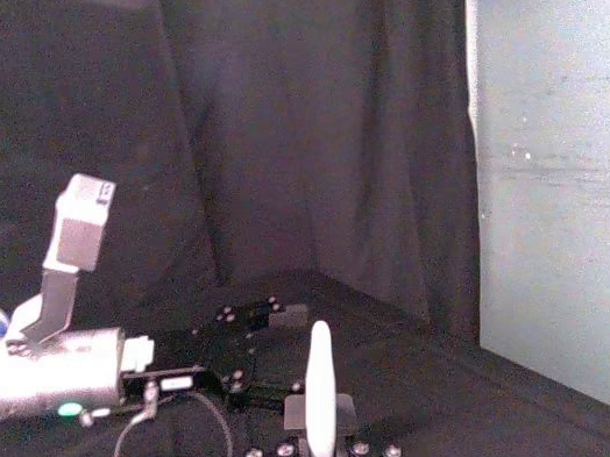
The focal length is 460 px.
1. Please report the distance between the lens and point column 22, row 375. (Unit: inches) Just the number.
11.6
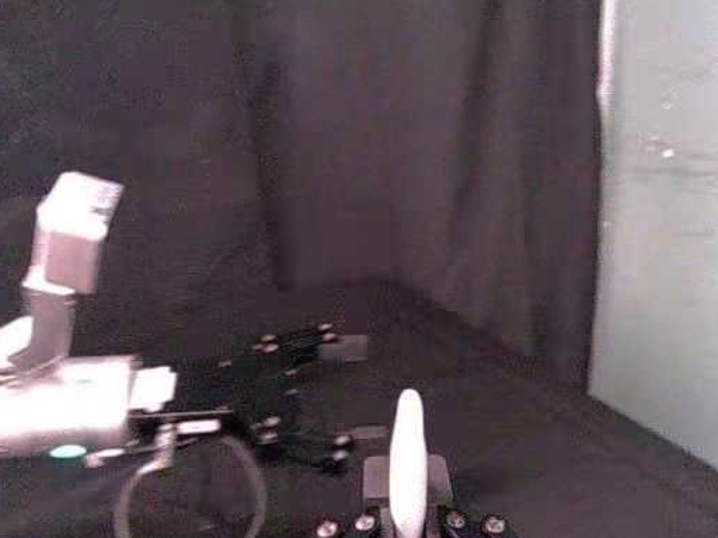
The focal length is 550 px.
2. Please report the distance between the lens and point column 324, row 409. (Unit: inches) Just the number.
21.0
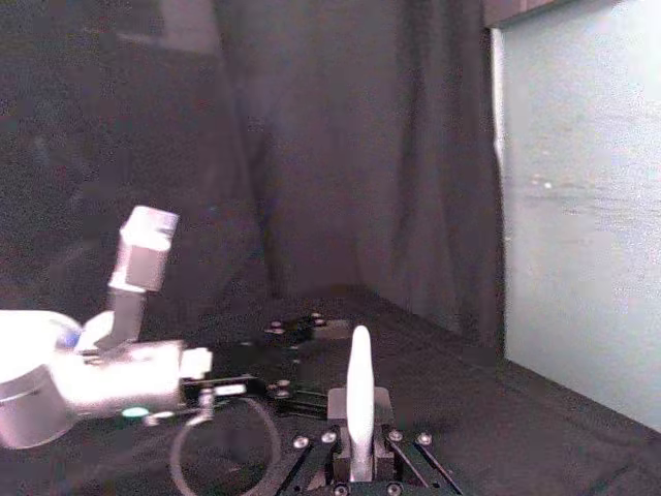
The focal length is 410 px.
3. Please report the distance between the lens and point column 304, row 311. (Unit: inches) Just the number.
29.8
